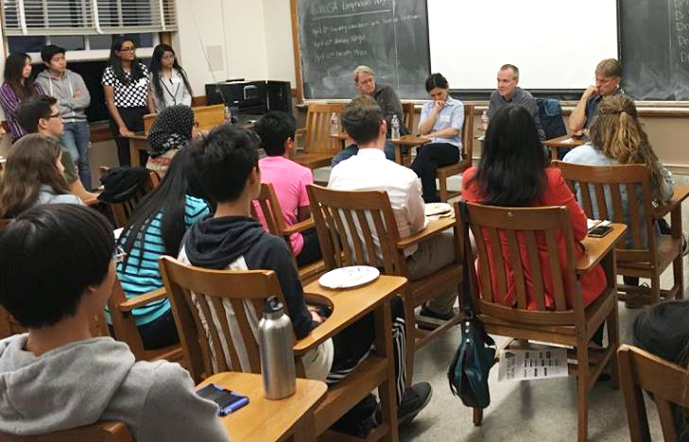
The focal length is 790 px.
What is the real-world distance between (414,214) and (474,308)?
19.4 inches

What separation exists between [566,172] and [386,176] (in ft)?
2.41

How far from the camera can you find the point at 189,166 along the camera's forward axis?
99.7 inches

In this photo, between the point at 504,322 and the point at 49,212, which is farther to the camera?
the point at 504,322

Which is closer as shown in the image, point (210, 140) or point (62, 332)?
point (62, 332)

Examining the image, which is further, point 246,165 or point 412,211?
point 412,211

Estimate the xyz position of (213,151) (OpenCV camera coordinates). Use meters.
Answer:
(-0.37, -0.20, 2.23)

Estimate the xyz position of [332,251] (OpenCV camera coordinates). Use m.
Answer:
(-0.05, 0.13, 3.21)

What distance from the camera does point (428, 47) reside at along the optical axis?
7.40 metres

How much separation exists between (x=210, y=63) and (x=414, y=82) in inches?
82.8

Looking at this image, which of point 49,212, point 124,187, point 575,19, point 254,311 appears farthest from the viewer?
point 575,19

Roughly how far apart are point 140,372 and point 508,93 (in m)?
4.80

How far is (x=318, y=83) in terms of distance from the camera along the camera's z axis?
27.5 feet

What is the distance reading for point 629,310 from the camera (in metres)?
3.74

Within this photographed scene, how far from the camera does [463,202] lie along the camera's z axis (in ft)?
8.63

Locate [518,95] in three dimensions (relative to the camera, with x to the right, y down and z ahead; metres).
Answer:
(1.25, -0.90, 5.64)

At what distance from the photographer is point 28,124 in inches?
182

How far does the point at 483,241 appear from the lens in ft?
8.71

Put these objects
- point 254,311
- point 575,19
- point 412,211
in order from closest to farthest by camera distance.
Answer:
point 254,311 → point 412,211 → point 575,19

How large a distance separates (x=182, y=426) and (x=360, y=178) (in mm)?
2034

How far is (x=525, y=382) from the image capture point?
3090 mm

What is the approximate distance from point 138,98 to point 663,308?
6113 mm

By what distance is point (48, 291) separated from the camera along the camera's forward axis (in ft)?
4.13
